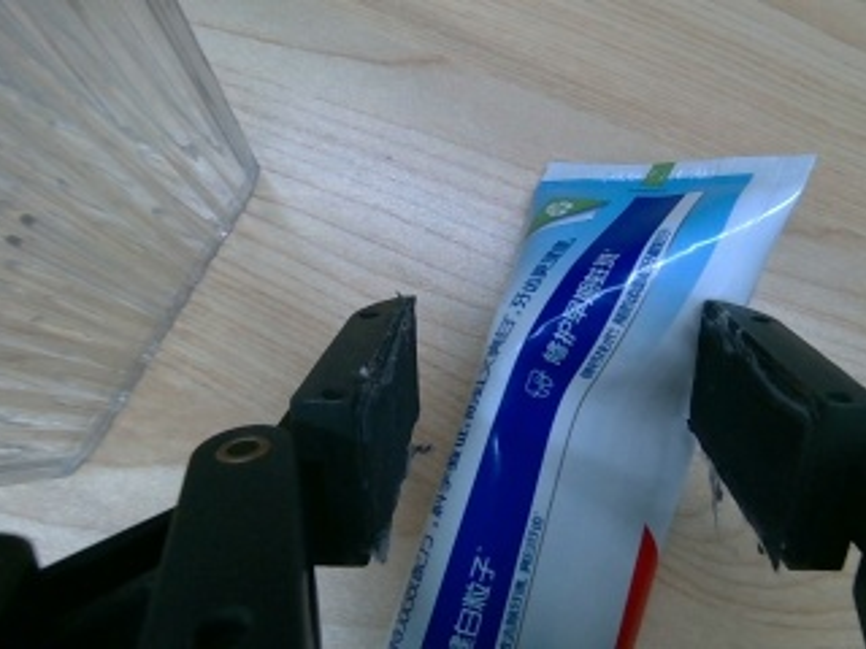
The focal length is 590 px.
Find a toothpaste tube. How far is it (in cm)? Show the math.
Location: (650, 236)
Endpoints: (485, 358), (688, 434)
Size in pixels = sqrt((688 - 485)^2 + (434 - 358)^2) = 217 px
Actual size ≈ 3.5 cm
Distance = focal length * actual size / size in pixels = 590 * 3.5 / 217 = 9.5 cm
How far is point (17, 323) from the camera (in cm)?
8.1
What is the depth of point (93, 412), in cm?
11.2
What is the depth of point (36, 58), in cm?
6.2
